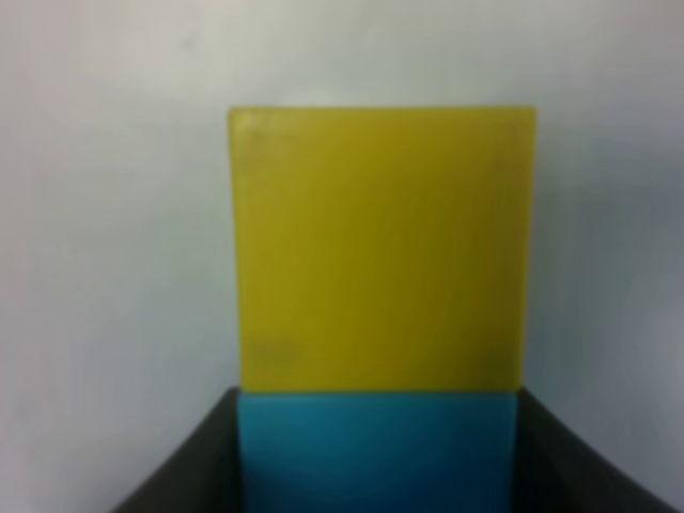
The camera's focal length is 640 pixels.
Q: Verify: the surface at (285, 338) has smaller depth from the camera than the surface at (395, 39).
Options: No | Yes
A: Yes
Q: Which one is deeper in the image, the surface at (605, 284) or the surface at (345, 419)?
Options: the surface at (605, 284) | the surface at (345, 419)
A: the surface at (605, 284)
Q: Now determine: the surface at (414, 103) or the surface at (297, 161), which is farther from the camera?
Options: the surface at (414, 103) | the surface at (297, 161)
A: the surface at (414, 103)
